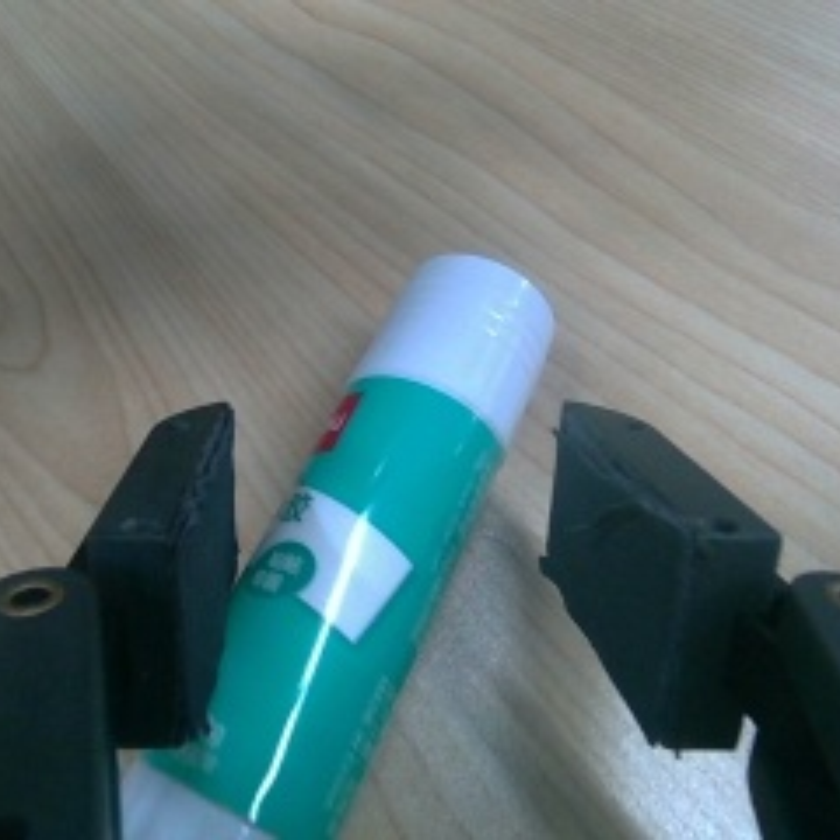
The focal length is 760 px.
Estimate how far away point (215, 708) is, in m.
0.072
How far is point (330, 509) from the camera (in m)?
0.093
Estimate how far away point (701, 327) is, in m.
0.136
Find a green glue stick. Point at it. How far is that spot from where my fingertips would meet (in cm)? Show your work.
Where the fingertips would meet: pixel (391, 463), depth ≈ 11.2 cm
Green glue stick: pixel (344, 575), depth ≈ 8.9 cm
Forward = object depth - fingertip depth = 8.9 - 11.2 = -2.3 cm
Right of the fingertips ≈ -0.7 cm
Down from the fingertips ≈ 1.2 cm
Straight-line distance = √(forward² + right² + down²) = √((-2.3)² + (-0.7)² + 1.2²) = 2.7 cm
